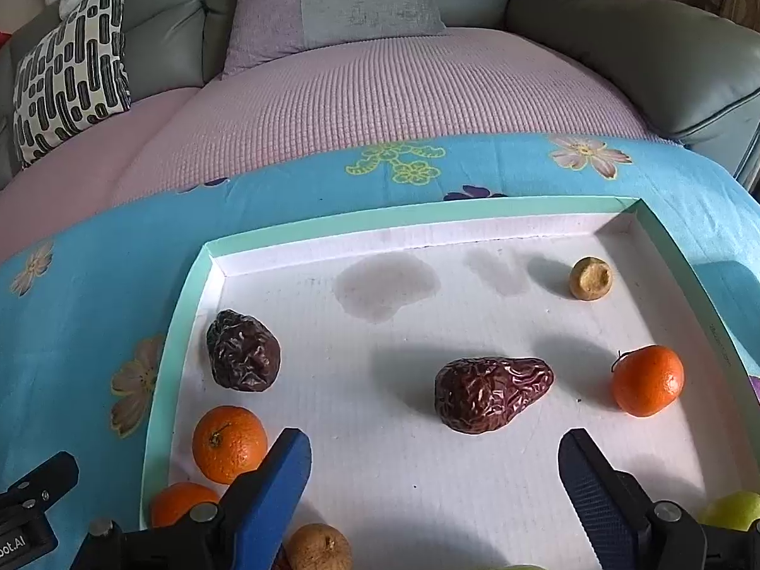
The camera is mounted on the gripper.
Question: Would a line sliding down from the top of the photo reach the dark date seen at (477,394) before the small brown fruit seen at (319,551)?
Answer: Yes.

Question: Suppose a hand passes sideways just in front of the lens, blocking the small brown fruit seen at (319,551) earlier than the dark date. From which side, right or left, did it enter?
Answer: Left.

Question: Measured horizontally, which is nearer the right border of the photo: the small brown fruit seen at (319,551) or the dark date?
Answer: The dark date.

